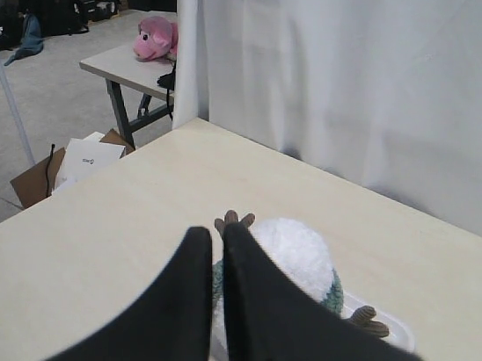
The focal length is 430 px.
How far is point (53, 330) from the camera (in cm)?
56.7
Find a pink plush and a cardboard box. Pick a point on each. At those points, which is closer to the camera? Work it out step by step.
Pink plush: pixel (158, 39), depth ≈ 122.7 cm
Cardboard box: pixel (29, 185), depth ≈ 139.2 cm
Compare the depths: 122.7 < 139.2
Closer: pink plush
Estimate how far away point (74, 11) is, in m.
3.547
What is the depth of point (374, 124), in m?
0.696
